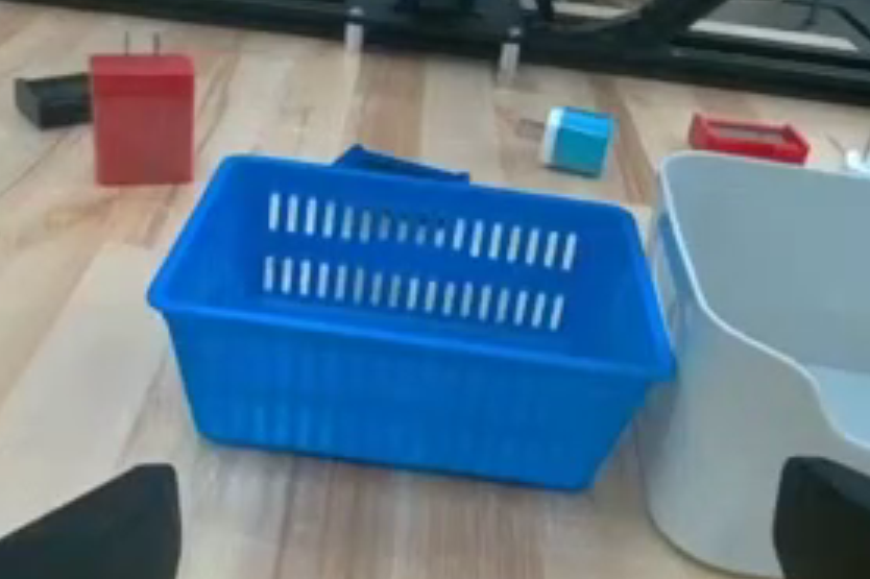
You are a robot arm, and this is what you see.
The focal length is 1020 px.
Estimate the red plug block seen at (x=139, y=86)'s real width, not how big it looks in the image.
About 4.4 cm.

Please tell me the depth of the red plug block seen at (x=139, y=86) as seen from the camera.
About 46.0 cm.

